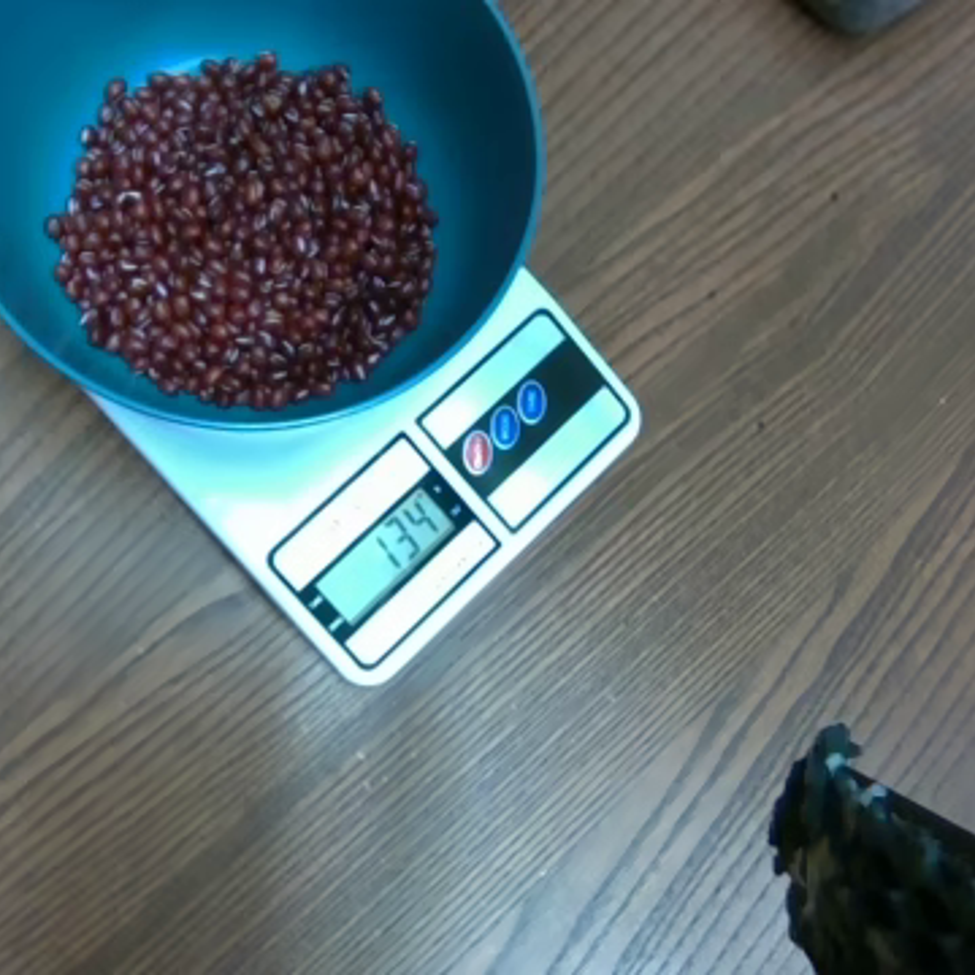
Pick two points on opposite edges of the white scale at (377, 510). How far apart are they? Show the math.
True span ≈ 15.1 cm
Opposite edges: (232, 550), (535, 280)
Span in pixels = √((535 − 232)² + (550 − 280)²) = 406 px
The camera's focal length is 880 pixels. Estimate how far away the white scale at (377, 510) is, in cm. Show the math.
Distance = focal length × true span ÷ span in pixels = 880 × 15.1 ÷ 406 = 32.7 cm
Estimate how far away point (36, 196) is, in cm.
27.9
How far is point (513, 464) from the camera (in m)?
0.33
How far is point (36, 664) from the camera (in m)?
0.31
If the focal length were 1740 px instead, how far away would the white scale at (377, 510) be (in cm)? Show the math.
Distance = focal length × true span ÷ span in pixels = 1740 × 15.1 ÷ 406 = 64.7 cm
